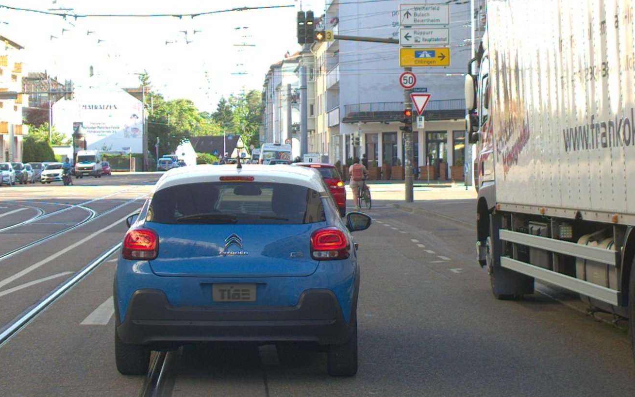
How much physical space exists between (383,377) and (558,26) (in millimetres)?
3789

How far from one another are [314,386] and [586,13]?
3.71m

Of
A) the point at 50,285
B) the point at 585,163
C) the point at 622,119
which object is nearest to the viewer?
the point at 622,119

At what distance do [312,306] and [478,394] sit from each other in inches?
52.4

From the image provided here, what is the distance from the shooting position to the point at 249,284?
10.8 meters

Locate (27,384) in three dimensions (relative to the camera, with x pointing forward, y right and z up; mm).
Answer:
(11357, -1987, -1269)

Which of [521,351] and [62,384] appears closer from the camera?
[62,384]

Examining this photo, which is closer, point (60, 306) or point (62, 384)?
point (62, 384)

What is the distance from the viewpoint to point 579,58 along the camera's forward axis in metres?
13.0

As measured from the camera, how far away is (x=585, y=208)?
13248 millimetres

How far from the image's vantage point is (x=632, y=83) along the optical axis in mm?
11313

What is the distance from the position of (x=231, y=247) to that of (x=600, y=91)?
3.32 meters

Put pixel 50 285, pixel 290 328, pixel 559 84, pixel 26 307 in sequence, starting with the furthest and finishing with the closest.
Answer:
pixel 50 285
pixel 26 307
pixel 559 84
pixel 290 328

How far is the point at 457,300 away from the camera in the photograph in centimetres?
1855

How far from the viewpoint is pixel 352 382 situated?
11190 mm

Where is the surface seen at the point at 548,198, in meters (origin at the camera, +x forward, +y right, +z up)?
(14.88, 2.06, 0.00)

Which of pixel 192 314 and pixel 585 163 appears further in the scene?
pixel 585 163

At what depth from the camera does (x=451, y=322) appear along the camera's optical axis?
1613 cm

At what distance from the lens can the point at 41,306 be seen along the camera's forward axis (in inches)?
681

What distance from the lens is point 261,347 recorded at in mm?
10769

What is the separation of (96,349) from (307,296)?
3.11 m

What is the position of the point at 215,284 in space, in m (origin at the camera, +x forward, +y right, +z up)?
(10.82, -0.67, -0.56)

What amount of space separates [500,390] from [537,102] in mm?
4466
